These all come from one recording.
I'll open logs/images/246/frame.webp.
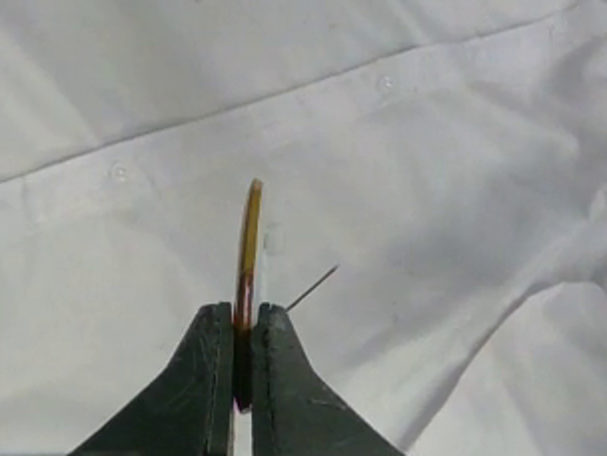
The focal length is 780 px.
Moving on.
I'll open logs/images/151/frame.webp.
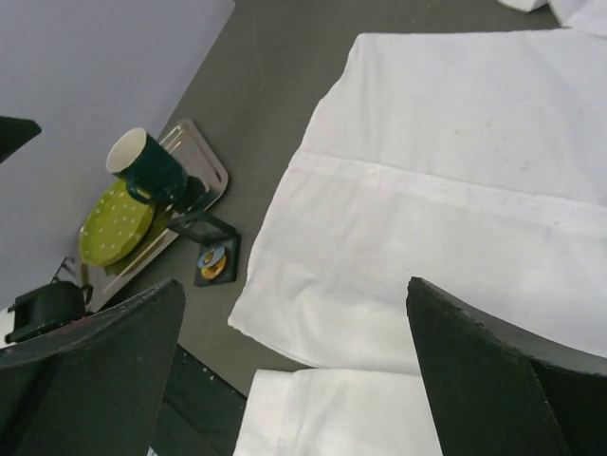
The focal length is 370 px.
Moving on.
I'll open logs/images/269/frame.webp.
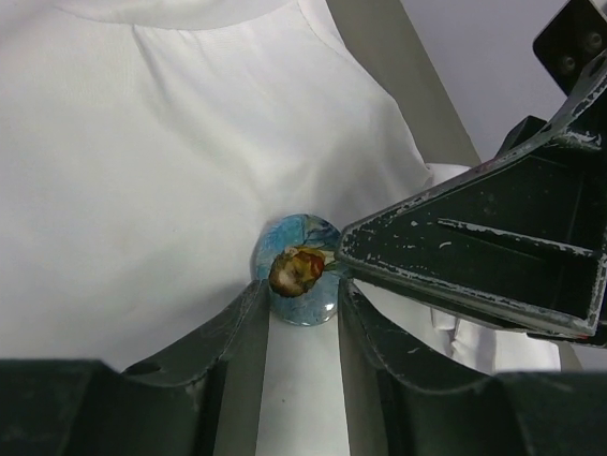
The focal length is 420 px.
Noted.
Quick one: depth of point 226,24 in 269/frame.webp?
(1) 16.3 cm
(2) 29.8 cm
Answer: 1
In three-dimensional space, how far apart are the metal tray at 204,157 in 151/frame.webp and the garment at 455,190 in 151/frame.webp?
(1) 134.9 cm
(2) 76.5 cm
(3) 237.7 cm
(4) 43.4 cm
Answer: 4
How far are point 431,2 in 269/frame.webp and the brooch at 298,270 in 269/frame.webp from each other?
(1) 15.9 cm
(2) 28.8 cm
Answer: 2
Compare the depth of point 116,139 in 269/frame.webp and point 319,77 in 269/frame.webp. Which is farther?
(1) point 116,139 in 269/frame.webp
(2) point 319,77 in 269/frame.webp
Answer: 2
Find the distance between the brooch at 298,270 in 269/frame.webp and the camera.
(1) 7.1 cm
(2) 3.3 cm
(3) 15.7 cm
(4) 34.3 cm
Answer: 3
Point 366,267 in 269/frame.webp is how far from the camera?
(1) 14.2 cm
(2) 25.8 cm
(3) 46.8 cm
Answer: 1
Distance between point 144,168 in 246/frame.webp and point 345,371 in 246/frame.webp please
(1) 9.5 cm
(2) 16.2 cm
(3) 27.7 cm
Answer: 2
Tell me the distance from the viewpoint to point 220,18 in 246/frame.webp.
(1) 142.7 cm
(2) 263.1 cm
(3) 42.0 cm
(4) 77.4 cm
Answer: 3
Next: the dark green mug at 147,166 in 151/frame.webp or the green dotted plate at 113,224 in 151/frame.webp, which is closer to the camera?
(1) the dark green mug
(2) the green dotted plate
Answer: 1
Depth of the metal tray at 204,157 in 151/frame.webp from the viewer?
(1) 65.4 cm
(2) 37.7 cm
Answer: 1
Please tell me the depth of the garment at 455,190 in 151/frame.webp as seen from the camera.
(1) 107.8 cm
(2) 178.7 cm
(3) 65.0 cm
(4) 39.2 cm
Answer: 4
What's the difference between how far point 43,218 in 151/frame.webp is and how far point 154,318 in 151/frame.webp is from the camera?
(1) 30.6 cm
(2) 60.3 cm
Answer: 2
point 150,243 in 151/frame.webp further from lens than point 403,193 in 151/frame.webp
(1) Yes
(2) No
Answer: 1
